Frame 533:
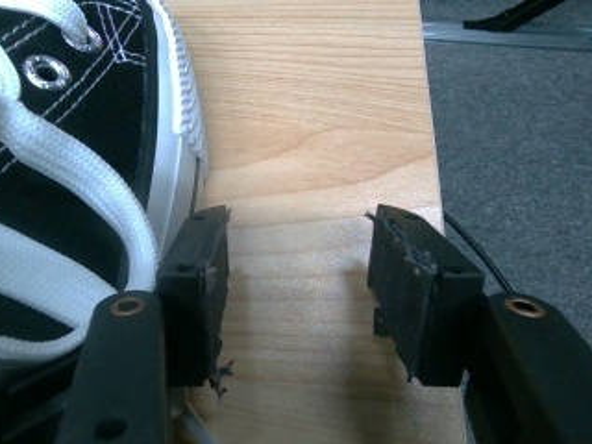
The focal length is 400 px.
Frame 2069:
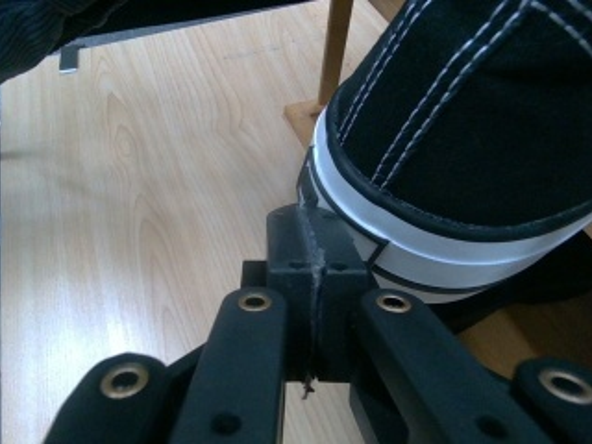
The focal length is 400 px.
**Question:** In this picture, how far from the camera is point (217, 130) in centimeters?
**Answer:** 41.8

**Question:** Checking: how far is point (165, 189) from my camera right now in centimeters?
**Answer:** 37.3

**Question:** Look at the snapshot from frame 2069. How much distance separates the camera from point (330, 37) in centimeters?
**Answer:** 36.3

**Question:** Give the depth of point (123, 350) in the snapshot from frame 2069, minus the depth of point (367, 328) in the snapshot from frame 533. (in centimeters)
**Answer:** 18.4

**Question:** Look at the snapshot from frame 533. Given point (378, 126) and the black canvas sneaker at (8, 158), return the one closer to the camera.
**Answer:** black canvas sneaker at (8, 158)

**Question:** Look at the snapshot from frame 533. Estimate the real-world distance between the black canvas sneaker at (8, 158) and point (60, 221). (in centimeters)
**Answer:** 1.5

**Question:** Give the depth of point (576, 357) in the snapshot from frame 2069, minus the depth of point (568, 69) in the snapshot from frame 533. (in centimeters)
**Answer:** -77.6

